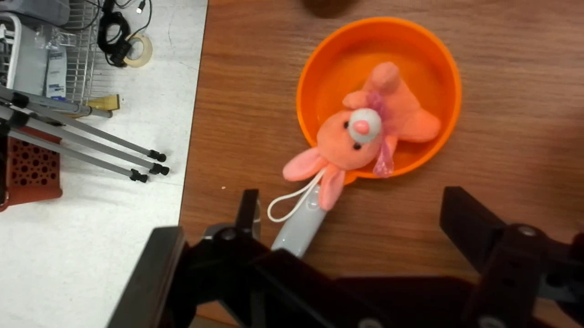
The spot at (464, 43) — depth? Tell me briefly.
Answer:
Roughly 205 mm.
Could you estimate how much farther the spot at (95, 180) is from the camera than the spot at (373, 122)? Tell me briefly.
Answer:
Around 1019 mm, I think.
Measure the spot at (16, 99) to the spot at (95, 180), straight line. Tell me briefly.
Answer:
It's about 495 mm.
